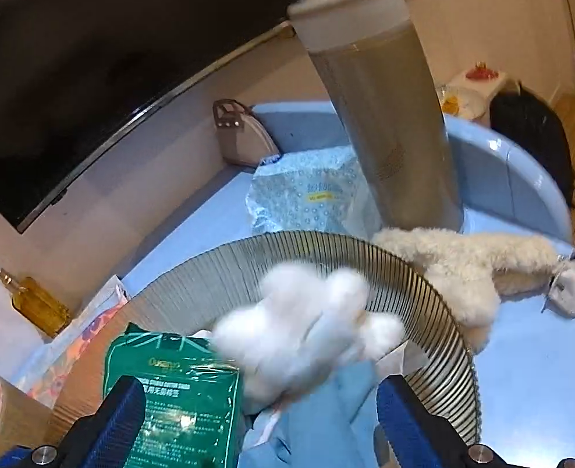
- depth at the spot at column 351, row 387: 5.6 inches
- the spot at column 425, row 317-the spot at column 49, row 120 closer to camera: the spot at column 425, row 317
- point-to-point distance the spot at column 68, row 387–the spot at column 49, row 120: 11.1 inches
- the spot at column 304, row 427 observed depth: 5.2 inches
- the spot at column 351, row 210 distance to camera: 11.3 inches
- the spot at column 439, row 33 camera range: 30.3 inches
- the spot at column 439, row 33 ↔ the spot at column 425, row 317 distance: 34.9 inches
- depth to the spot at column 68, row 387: 8.4 inches
